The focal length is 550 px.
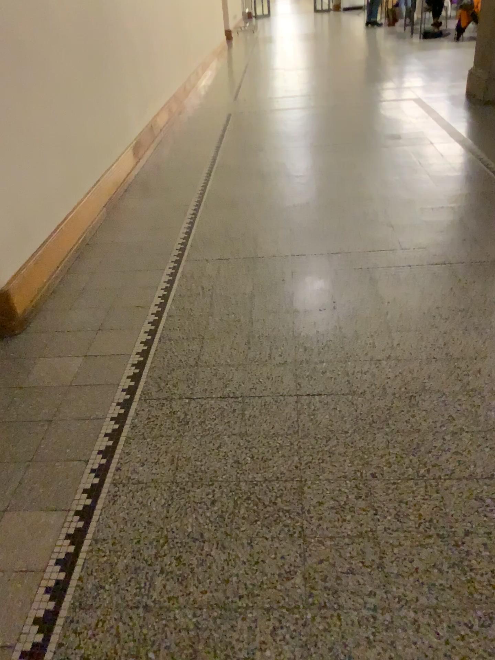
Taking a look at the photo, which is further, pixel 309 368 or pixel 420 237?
pixel 420 237

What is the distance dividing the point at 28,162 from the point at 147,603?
219cm

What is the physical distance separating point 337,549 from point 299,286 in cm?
147

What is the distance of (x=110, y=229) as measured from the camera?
3.52 meters

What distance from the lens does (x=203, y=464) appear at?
1750 millimetres

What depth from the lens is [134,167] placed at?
4586 mm

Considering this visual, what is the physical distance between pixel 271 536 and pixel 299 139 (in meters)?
4.13

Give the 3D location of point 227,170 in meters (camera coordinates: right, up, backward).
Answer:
(-0.16, 1.22, -4.35)

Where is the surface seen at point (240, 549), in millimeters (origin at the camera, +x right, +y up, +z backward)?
(-18, -611, -1472)

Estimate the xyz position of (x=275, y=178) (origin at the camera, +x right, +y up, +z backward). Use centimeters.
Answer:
(22, 109, -409)

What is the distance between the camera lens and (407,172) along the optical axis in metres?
3.95

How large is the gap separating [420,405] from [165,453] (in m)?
0.89

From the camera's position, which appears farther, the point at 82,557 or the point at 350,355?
the point at 350,355

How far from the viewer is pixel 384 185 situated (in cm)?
377

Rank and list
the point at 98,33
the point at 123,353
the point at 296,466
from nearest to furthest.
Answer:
the point at 296,466 → the point at 123,353 → the point at 98,33

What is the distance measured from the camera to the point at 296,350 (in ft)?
7.31

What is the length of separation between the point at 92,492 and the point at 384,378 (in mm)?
1090

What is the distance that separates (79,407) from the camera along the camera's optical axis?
2.03 metres

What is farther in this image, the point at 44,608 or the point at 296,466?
the point at 296,466

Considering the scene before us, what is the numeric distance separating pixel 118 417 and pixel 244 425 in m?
0.47

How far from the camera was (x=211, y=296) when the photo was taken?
2.67m

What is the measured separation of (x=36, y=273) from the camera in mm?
2678

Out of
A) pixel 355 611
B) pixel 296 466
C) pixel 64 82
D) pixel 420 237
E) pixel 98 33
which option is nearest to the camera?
pixel 355 611
